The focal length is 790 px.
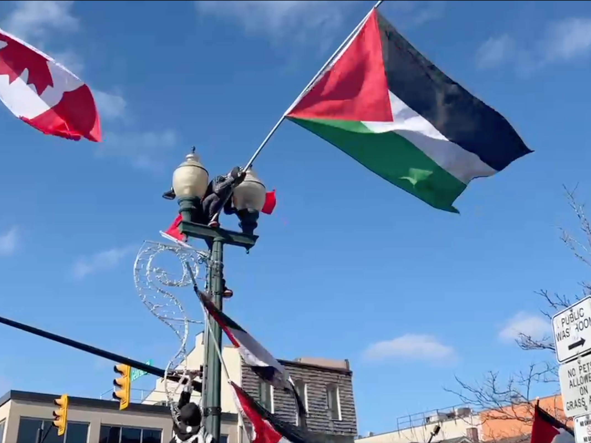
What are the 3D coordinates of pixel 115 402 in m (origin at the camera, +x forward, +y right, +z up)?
(34.08, -7.68, -7.76)

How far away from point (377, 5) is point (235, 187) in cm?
288

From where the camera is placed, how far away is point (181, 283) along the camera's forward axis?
897 cm

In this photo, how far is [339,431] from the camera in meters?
34.7

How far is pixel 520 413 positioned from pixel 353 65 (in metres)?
18.7

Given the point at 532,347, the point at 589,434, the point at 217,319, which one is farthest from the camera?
the point at 532,347

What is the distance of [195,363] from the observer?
112 ft

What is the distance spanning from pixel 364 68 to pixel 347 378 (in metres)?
28.1

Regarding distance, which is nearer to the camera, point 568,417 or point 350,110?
point 568,417

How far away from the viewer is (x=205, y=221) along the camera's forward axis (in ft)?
29.3

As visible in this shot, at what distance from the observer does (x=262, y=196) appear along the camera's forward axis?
912 cm

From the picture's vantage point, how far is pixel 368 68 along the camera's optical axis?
9.72 meters

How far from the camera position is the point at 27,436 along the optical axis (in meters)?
32.1

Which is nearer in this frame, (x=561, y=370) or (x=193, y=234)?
(x=561, y=370)

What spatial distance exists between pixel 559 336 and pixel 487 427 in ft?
122

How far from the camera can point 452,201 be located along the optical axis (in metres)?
9.58

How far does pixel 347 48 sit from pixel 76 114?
3.90 metres

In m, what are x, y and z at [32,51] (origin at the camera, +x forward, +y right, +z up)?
(11.39, -3.76, 2.44)

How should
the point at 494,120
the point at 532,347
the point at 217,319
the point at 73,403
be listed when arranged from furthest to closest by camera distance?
the point at 73,403 → the point at 532,347 → the point at 494,120 → the point at 217,319

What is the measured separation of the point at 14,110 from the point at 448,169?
5.96 metres

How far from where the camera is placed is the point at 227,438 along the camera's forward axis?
3494cm

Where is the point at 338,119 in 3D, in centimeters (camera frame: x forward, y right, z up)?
(946, 51, 122)
